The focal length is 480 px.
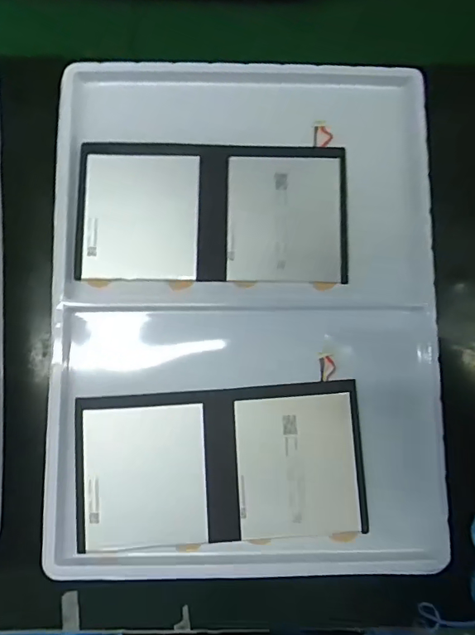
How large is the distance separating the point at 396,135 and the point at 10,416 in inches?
12.51

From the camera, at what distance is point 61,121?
0.321 m

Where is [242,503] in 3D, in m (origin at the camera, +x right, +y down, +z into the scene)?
(0.003, 0.114, 0.297)

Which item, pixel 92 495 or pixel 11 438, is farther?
pixel 11 438

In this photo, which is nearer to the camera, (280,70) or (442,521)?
(442,521)

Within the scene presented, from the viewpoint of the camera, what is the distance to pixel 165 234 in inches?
14.07

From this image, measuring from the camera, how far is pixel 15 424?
0.331 metres

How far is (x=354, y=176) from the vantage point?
1.052 feet

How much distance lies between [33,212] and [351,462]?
0.937ft

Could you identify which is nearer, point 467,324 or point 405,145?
point 405,145

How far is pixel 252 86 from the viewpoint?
327 millimetres

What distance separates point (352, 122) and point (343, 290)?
0.112m

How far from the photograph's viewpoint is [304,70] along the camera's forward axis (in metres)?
0.324

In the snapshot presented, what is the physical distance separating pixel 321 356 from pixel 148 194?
17.5 cm

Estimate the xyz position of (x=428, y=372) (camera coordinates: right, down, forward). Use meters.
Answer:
(0.119, 0.034, 0.301)

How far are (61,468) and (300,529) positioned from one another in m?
0.151

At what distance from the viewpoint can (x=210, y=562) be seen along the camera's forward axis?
0.964ft

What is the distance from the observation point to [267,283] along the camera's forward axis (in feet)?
1.025

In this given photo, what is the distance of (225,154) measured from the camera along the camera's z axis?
32.0 centimetres

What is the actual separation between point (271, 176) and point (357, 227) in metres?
0.066

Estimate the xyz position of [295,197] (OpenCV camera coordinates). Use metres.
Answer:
(0.038, -0.078, 0.317)
